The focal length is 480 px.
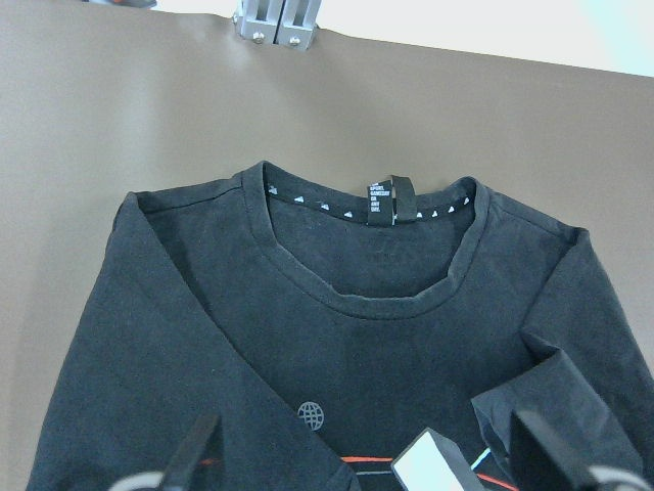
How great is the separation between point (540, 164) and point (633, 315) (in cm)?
16.1

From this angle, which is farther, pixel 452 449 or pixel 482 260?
pixel 482 260

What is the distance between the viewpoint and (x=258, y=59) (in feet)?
1.327

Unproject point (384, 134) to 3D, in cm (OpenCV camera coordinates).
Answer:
(5.0, -9.9, 41.5)

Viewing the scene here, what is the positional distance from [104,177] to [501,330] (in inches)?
11.97

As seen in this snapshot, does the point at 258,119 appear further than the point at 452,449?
Yes

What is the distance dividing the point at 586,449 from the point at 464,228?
0.178m

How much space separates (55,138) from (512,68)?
0.443m

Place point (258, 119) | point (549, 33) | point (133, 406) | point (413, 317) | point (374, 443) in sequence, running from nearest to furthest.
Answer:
point (133, 406) → point (374, 443) → point (413, 317) → point (258, 119) → point (549, 33)

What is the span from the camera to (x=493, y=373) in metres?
0.339

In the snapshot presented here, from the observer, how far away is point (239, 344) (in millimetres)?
294

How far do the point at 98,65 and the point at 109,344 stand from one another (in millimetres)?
222

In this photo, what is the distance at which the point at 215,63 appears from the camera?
39.0cm

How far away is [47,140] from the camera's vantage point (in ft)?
1.046

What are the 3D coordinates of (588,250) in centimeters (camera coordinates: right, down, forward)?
(22.2, 0.2, 40.5)

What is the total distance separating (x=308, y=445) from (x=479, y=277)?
0.185 meters

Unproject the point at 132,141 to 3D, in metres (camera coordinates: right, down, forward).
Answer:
(-0.138, -0.076, 0.337)

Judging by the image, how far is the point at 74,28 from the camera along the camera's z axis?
1.203ft

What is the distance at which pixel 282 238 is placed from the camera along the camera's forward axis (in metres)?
0.336

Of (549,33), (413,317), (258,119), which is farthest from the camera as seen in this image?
(549,33)

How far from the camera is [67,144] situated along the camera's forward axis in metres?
0.322

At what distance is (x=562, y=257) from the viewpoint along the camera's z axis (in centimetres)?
40.8

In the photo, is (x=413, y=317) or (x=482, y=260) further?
(x=482, y=260)
